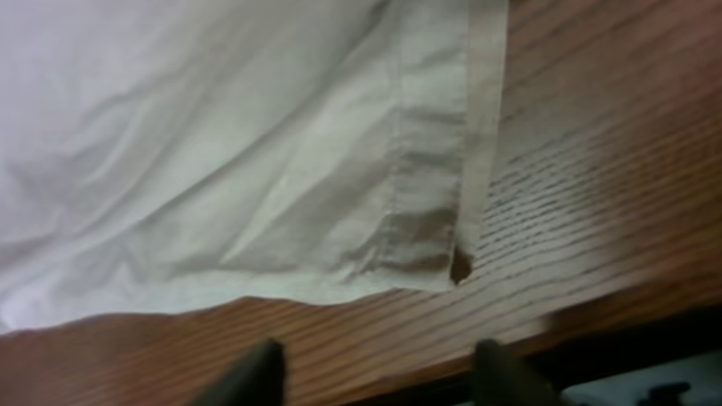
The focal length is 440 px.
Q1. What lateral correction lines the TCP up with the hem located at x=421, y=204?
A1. 1.7cm to the right

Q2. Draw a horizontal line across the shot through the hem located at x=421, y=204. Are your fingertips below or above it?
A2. below

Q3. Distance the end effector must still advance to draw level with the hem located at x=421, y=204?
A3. about 8.3cm

